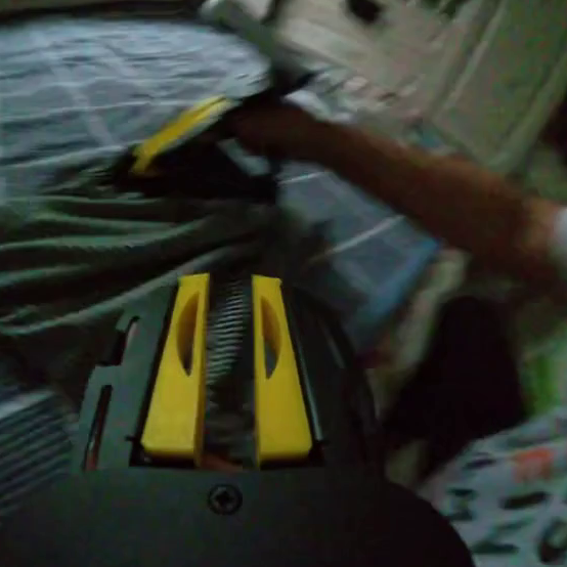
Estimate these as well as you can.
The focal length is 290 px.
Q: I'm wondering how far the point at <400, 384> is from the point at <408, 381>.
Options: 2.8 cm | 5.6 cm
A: 2.8 cm
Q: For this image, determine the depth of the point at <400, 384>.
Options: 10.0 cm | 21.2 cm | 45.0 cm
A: 45.0 cm
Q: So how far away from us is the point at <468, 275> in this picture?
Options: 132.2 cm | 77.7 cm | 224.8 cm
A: 77.7 cm
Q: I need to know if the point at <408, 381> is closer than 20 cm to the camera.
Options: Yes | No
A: No
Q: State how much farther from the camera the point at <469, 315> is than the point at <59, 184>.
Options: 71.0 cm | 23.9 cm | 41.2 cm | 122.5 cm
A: 23.9 cm
